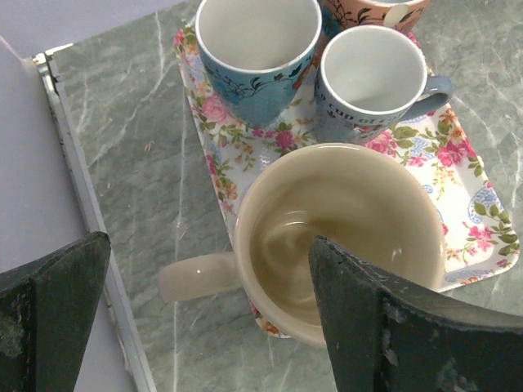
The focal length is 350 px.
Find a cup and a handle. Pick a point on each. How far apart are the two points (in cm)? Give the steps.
Cup: pixel (257, 34), depth ~ 25.5 cm
Handle: pixel (199, 277), depth ~ 17.5 cm
Offset across the image ~ 16.2 cm
Depth offset = 25.5 - 17.5 = 8.0 cm
Total distance = sqrt(offset across the image**2 + depth offset**2) = sqrt(16.2**2 + 8.0**2) = 18.1 cm
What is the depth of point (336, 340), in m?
0.113
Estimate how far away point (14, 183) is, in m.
0.252
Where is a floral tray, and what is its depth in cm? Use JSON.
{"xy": [425, 142], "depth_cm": 30.8}
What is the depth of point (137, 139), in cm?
33.2
